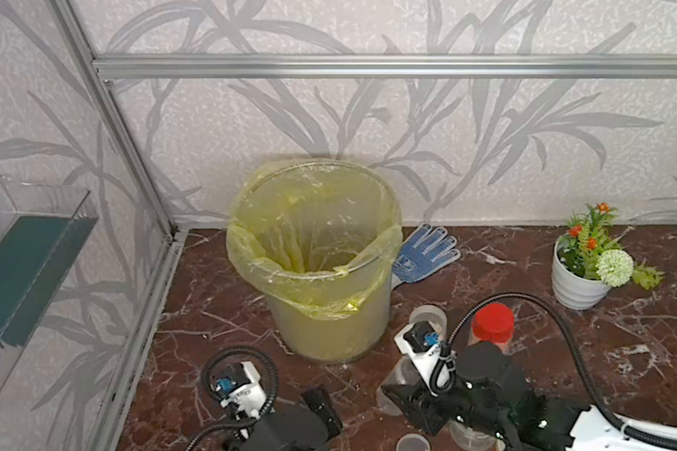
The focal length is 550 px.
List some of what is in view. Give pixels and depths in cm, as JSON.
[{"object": "white pot artificial flowers", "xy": [586, 262], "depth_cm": 98.6}, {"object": "blue dotted work glove", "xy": [428, 249], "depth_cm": 118.5}, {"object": "mesh trash bin yellow bag", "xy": [322, 240], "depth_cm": 101.9}]
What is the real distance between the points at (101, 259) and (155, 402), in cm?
29.5
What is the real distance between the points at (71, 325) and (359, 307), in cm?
51.1
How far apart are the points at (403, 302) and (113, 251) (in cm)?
57.3
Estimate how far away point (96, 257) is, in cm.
101.9
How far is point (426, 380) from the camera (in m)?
0.693
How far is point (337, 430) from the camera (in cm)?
67.4
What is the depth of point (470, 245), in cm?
120.2
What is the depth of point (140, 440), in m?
0.925
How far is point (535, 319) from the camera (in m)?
1.080
